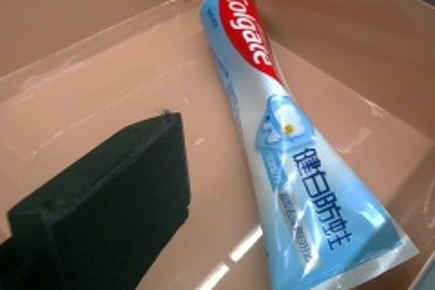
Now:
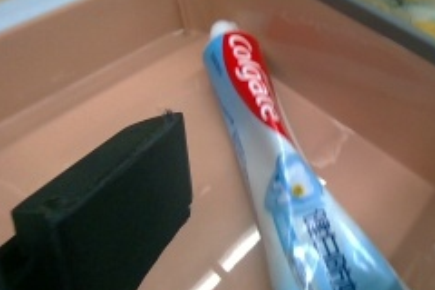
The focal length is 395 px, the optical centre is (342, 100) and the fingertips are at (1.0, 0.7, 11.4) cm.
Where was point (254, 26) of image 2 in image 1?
out of view
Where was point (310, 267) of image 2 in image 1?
[300, 205]
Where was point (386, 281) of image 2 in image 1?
[379, 220]
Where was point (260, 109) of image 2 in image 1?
[252, 55]
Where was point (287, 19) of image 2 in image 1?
out of view
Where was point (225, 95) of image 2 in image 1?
[220, 47]
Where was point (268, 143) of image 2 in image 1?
[260, 87]
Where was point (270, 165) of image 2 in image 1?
[262, 107]
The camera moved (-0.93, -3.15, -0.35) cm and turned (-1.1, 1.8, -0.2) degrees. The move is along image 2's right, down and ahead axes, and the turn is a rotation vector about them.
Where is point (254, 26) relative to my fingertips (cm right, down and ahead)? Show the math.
In image 1: out of view, so can't triangulate
Estimated depth ~ 25.3 cm
Right of the camera = (x - centre x) * depth / focal length = (254 - 342) * 25.3 / 395 = -5.6 cm
Down from the camera = (y - centre y) * depth / focal length = (26 - 100) * 25.3 / 395 = -4.7 cm
Offset = (right, down, depth) - fingertips = (-5.6, -4.7, 25.3) - (1.0, 0.7, 11.4) = (-6.6, -5.4, 13.9) cm
Between the fingers? no
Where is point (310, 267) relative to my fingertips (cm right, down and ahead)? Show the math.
In image 1: (300, 205)
Lens distortion: small
Without the rotation = (300, 205) rotated by (1.1, -1.8, 0.2) degrees = (287, 197)
Shift in y = 197 - 267 = -70 px
Pixels from centre = 197 - 100 = 97 px
Depth = (focal length * move down - pixels from centre * move ahead) / shift = (395 * (-3.15) - 97 * (-0.35)) / (-70) = (-1244.25 - (-33.95)) / (-70) = -1210.3 / (-70) = 17.3 cm
Right of the camera = (x - centre x) * depth / focal length = (310 - 342) * 17.3 / 395 = -1.4 cm
Down from the camera = (y - centre y) * depth / focal length = (267 - 100) * 17.3 / 395 = 7.3 cm
Offset = (right, down, depth) - fingertips = (-1.4, 7.3, 17.3) - (1.0, 0.7, 11.4) = (-2.4, 6.6, 5.9) cm
Between the fingers? no
